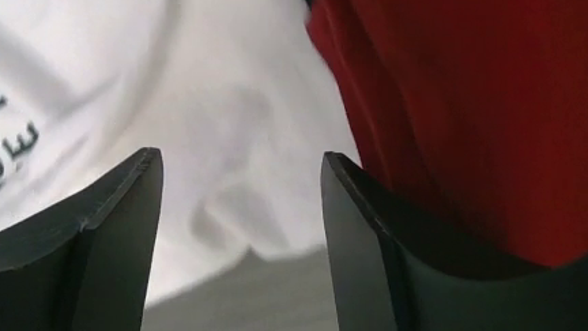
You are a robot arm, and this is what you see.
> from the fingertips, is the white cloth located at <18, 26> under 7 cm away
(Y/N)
N
